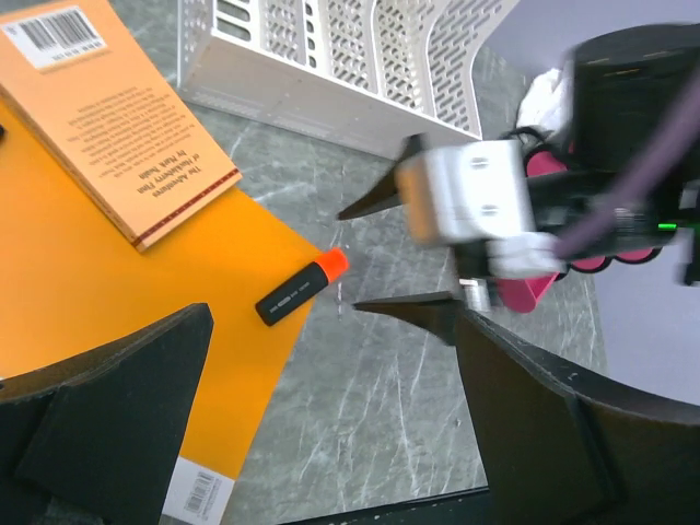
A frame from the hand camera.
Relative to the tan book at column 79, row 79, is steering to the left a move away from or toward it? toward
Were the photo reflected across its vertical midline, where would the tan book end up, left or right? right
